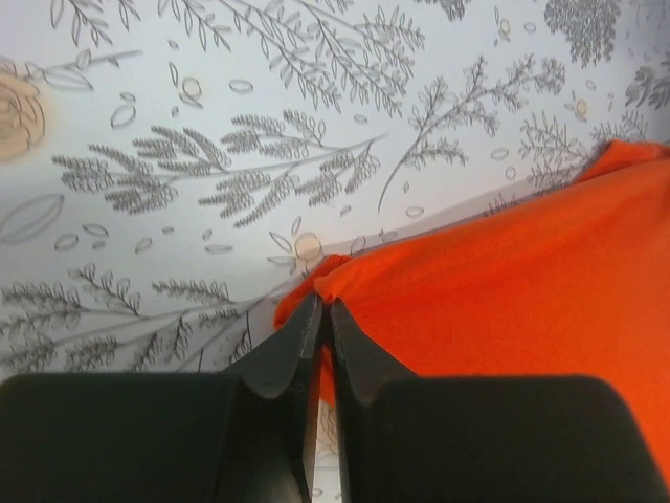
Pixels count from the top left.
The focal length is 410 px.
Query: Depth estimate for the spot at x=254, y=179, please. In cm, please.
Result: 14.6 cm from the camera.
Query: depth of the spot at x=575, y=48
In cm, please.
Result: I'd say 20.8 cm.
Query: What distance is the spot at x=352, y=240 from the camera at? In cm, please.
Result: The camera is 16.3 cm from the spot at x=352, y=240.
Query: Of the two, the spot at x=26, y=193 and the spot at x=253, y=285, which is closest to the camera?
Result: That's the spot at x=26, y=193.
Query: Tell me how far it is between the spot at x=253, y=285 and the spot at x=352, y=240. In cm, please.
Result: It comes to 4.3 cm.
Query: Would the spot at x=102, y=332 be more than 10 cm from the camera in this shot?
Result: yes
Query: What distance is the spot at x=619, y=53 from the camera at? In cm, please.
Result: Around 22.3 cm.
Query: how far away is the spot at x=619, y=53 from the spot at x=575, y=48
In cm, please.
Result: Approximately 3.6 cm.
